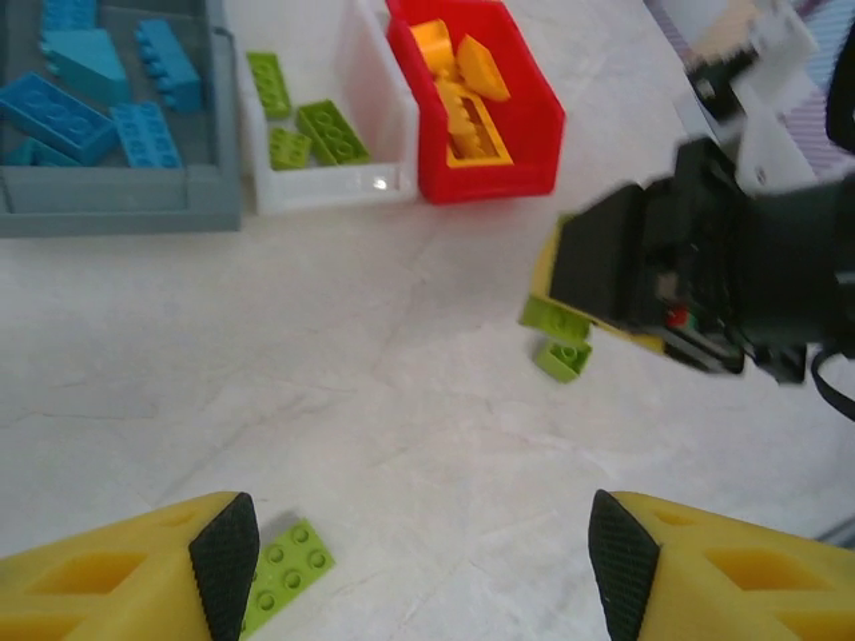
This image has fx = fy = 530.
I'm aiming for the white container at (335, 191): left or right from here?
Left

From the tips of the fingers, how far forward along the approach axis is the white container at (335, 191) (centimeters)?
31.0 cm

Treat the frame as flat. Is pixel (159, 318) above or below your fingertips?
Above

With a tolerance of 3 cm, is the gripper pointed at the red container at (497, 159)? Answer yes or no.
No

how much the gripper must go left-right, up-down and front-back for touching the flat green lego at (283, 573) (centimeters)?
Left by 7.3 cm / down by 17.0 cm / forward by 12.3 cm

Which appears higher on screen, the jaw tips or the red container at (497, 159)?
The red container at (497, 159)

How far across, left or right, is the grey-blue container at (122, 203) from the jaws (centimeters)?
Left by 17.5 cm

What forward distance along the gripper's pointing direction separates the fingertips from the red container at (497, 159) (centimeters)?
39.1 cm

